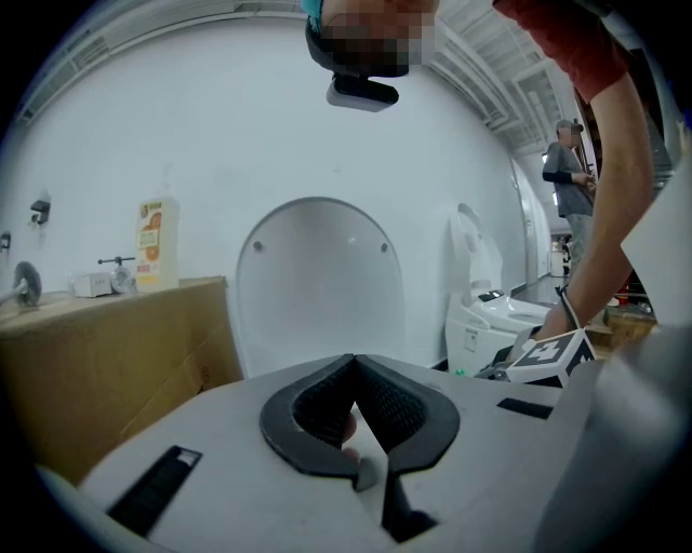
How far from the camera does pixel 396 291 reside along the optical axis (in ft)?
1.31

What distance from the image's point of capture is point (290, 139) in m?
0.45

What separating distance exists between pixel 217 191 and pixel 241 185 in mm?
73

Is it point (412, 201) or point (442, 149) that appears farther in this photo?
point (442, 149)

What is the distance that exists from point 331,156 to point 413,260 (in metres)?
0.49

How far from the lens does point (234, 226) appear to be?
1.252 ft

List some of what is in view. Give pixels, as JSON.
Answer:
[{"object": "raised lid", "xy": [318, 282]}]

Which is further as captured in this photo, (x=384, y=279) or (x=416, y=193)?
(x=416, y=193)

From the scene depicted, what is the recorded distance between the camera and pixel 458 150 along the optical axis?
876 mm

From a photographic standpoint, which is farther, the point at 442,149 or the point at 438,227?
the point at 442,149

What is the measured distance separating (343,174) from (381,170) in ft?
0.57

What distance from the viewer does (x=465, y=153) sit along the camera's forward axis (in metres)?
0.91

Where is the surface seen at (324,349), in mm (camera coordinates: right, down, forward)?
(-54, 158, 326)

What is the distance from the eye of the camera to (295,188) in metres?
0.45

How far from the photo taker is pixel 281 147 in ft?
1.44

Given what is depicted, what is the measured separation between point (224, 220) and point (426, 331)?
798 mm

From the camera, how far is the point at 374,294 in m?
0.38

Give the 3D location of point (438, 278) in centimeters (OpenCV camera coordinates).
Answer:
(38.0, 1.2, 65.3)
